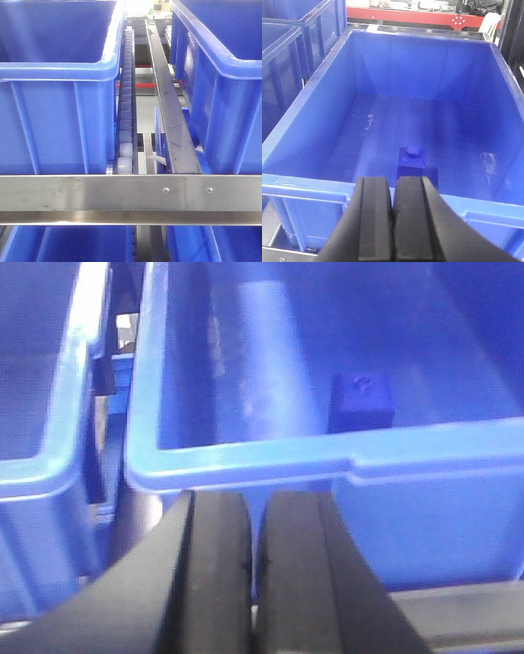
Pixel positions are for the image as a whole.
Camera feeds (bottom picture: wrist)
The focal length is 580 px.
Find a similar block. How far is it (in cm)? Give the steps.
Pixel: (360, 399)
Endpoints: (330, 404), (392, 402)
Size in pixels = sqrt((392 - 330)^2 + (404 - 402)^2) = 62 px
True size: about 4.9 cm
Depth = focal length * true size / size in pixels = 580 * 4.9 / 62 = 45.8 cm
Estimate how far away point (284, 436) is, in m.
0.538
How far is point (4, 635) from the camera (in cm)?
6.9
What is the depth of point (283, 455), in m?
0.300
